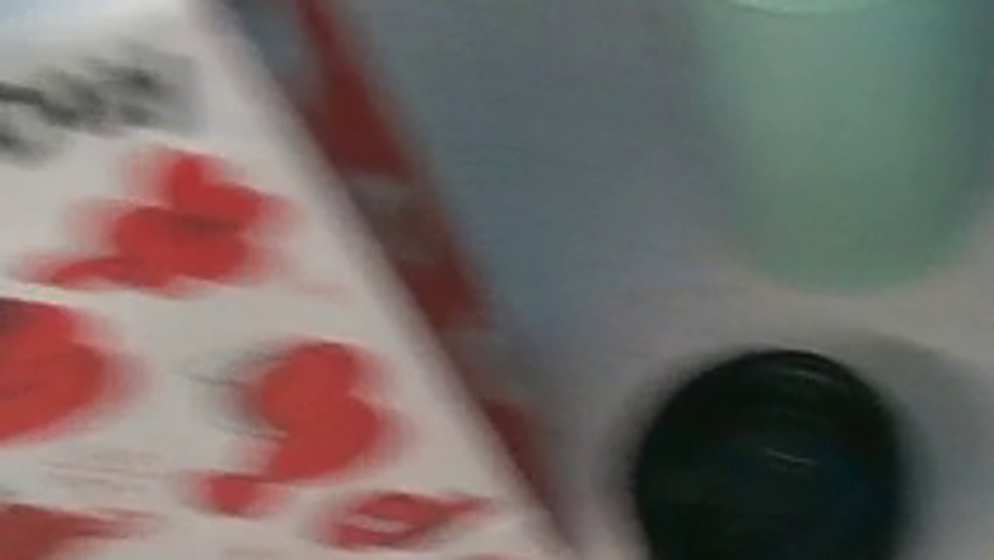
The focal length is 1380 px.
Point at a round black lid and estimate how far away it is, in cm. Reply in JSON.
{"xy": [764, 470], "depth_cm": 42.8}
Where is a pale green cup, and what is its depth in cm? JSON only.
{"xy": [845, 57], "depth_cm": 41.2}
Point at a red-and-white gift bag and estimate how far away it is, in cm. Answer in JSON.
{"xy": [43, 376], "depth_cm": 31.4}
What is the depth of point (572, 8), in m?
0.61
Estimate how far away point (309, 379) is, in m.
0.34
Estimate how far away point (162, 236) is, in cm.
29.0
